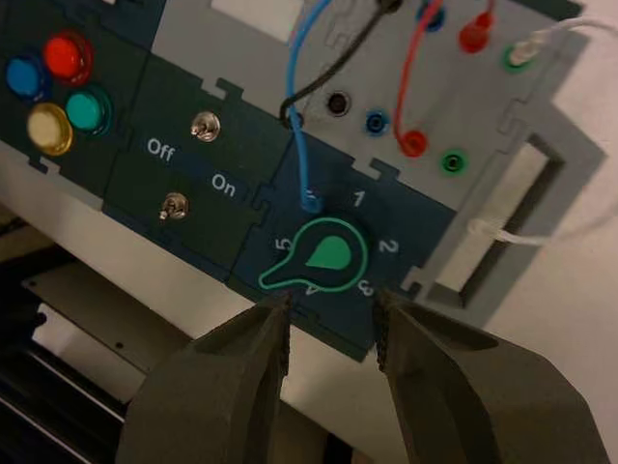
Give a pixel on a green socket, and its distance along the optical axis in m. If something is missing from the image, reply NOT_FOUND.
<517, 58>, 0.197 meters
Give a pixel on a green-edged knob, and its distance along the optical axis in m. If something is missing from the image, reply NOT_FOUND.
<328, 253>, 0.222 meters
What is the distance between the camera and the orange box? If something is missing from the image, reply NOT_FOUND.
NOT_FOUND
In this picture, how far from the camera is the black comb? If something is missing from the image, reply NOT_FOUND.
NOT_FOUND
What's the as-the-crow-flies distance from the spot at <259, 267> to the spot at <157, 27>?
roughly 0.154 meters
